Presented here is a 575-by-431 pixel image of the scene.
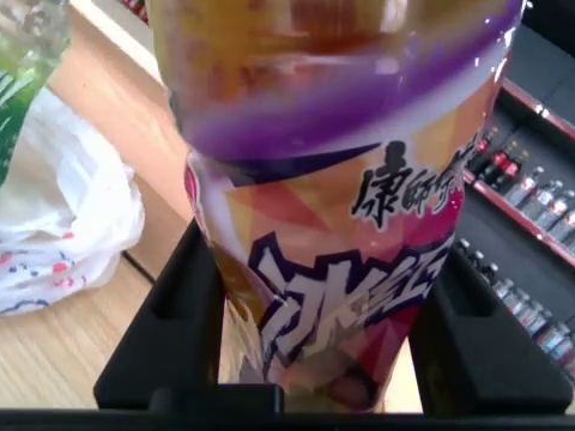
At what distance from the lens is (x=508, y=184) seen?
1.723 metres

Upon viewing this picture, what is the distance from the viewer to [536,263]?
1797mm

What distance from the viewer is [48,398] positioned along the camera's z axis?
0.733 feet

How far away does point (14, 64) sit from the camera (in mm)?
269

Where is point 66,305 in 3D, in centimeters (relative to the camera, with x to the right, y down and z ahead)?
(-16.2, 6.7, 28.3)

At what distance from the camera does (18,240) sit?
0.282m

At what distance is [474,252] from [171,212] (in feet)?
5.702

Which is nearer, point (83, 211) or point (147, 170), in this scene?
point (83, 211)

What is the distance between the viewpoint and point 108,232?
0.285 meters

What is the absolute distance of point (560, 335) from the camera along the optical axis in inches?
66.83

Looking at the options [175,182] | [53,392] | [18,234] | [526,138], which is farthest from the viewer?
[526,138]

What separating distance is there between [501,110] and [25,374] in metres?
1.976

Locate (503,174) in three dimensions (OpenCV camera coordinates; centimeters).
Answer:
(94.6, -18.1, 171.6)

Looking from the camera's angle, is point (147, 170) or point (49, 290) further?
point (147, 170)

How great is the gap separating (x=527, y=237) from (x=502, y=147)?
42.7cm

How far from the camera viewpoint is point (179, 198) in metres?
0.517

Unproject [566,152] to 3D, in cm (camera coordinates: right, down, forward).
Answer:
(118.3, -26.8, 166.5)

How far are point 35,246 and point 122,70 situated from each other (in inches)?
13.39

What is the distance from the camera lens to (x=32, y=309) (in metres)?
0.266

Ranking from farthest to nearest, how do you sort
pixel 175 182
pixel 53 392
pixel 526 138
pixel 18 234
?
pixel 526 138, pixel 175 182, pixel 18 234, pixel 53 392

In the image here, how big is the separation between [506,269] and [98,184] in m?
1.960

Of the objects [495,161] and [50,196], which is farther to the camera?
[495,161]

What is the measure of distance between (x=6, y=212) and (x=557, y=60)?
2.111 m
